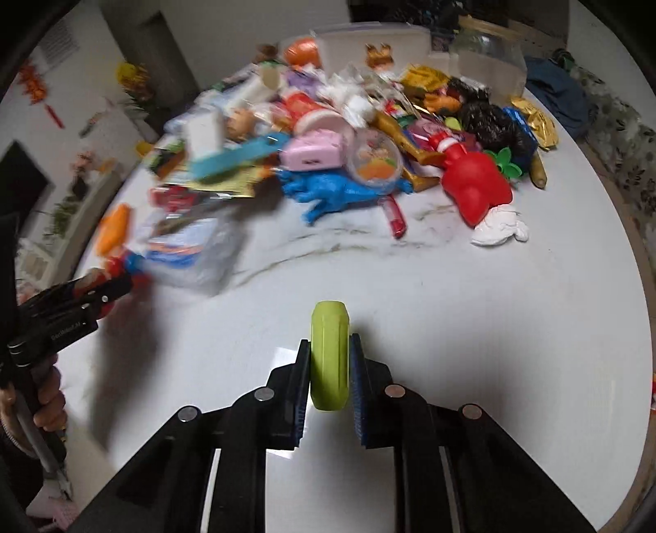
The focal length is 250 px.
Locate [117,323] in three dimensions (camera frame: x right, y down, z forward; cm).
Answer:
(-22.6, 4.2, 19.4)

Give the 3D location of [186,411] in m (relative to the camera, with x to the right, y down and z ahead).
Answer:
(-0.046, 0.041, 0.064)

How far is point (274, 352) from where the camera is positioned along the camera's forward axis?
0.157 metres

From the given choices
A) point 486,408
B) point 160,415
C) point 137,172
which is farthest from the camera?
point 137,172

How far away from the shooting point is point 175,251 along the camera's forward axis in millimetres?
173

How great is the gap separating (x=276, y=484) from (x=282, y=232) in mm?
184

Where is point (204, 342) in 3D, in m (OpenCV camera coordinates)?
(-0.094, 0.043, 0.168)

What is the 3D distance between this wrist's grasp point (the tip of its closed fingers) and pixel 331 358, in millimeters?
20

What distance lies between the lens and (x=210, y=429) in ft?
0.210

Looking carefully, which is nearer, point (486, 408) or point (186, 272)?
point (486, 408)

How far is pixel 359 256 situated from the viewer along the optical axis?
6.92 inches

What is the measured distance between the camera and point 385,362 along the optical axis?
142mm

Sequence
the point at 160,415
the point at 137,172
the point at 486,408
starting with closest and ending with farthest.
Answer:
the point at 486,408 < the point at 160,415 < the point at 137,172

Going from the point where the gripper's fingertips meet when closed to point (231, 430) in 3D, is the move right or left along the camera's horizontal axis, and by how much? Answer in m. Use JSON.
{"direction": "left", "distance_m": 0.029}

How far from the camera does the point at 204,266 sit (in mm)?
174

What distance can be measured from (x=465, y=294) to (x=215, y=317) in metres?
0.179

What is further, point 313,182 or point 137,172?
point 137,172

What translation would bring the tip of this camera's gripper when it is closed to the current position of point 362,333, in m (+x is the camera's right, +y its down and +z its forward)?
(0.018, -0.006, 0.023)

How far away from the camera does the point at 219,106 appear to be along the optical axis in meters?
0.317

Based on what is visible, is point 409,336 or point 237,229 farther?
point 237,229

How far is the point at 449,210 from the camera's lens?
0.180 m

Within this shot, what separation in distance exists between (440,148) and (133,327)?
318 mm

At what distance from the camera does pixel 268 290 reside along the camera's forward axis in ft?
0.580

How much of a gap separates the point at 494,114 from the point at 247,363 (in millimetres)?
288

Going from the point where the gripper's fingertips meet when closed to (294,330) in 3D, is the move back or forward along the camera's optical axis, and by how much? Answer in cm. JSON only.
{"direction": "forward", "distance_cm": 3.2}

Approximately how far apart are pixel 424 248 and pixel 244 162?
15.8cm
